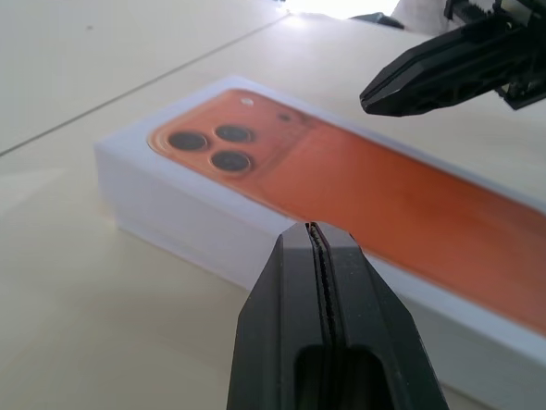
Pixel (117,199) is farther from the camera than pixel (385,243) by 2.6 centimeters.
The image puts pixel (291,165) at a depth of 14.0 centimeters.
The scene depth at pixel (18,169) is 18.1 centimeters.
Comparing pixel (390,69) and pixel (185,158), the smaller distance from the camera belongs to pixel (185,158).
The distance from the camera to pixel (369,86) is 18.8 centimeters.
